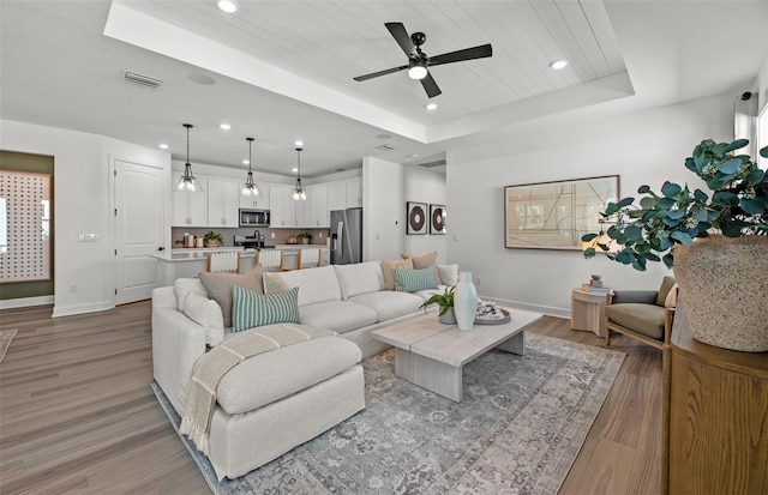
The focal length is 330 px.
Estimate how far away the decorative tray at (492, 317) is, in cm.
289.3
